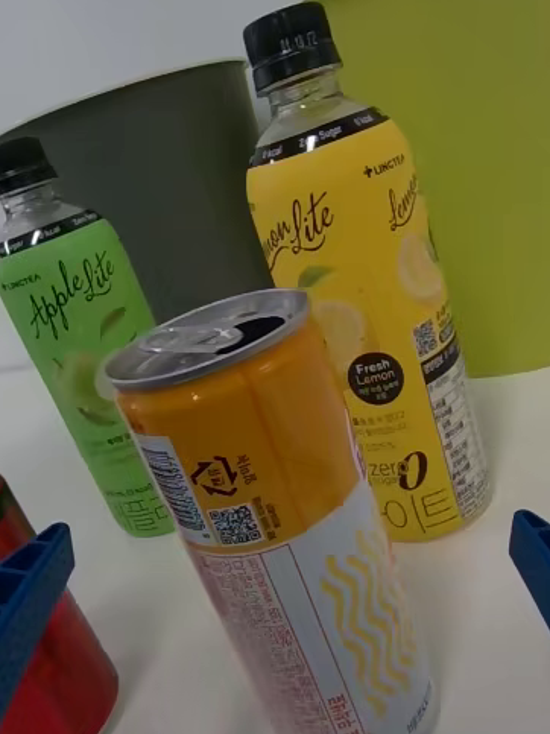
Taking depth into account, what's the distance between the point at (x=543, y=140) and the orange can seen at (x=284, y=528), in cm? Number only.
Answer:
25.7
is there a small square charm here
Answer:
no
